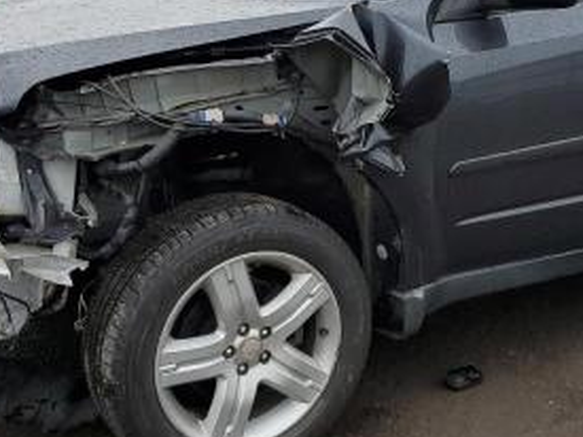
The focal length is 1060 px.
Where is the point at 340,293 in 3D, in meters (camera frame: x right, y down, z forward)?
(0.14, 0.22, 3.10)

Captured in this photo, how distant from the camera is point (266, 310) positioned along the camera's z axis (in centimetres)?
302

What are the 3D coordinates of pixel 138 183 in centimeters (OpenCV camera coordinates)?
(-41, -10, 293)

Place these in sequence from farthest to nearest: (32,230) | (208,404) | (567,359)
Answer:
(567,359) → (208,404) → (32,230)

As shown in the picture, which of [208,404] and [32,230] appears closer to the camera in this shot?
[32,230]

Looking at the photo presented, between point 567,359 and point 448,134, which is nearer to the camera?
point 448,134

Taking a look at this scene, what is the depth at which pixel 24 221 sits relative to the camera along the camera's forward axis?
278cm

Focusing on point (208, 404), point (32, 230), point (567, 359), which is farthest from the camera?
point (567, 359)

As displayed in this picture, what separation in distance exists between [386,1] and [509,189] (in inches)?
27.7

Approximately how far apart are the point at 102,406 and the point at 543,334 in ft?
6.07

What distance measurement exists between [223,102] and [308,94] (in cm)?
25

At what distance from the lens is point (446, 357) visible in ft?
12.7

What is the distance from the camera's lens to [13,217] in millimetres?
2775

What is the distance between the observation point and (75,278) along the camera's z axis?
3.12 meters

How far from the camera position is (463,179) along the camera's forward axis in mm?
3189

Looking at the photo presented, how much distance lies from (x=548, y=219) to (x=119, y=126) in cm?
143

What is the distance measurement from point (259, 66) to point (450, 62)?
1.86ft

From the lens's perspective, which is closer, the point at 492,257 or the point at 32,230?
the point at 32,230

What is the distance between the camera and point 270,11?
9.87 feet

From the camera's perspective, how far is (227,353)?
9.80ft

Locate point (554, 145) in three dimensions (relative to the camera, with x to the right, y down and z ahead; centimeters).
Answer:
(83, -23, 330)

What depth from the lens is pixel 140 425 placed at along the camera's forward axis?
9.36 ft

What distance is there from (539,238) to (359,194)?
0.67 m
